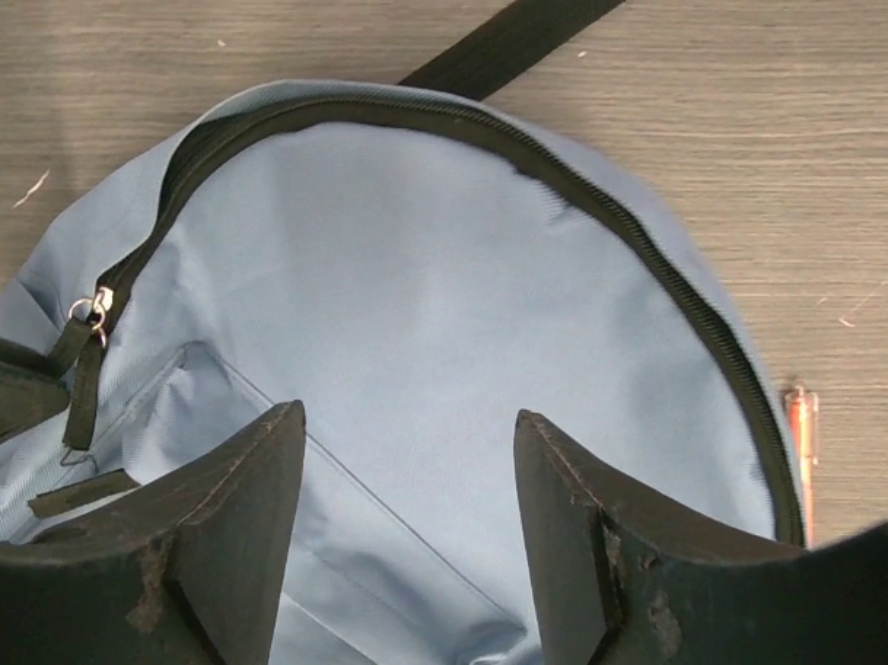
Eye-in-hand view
Quick one: lateral offset from the jaws to the black pull strap at pixel column 462, row 69? Tell me briefly.
Probably 2.2 centimetres to the right.
my fingertips and the zipper, less than 20 centimetres apart?
yes
how far from the orange pen are the gripper tips right now
Tell me briefly.
About 26.0 centimetres from the orange pen.
Is the gripper going to be short of the black pull strap at pixel column 462, row 69 even after moving 40 centimetres in the direction it points?
no
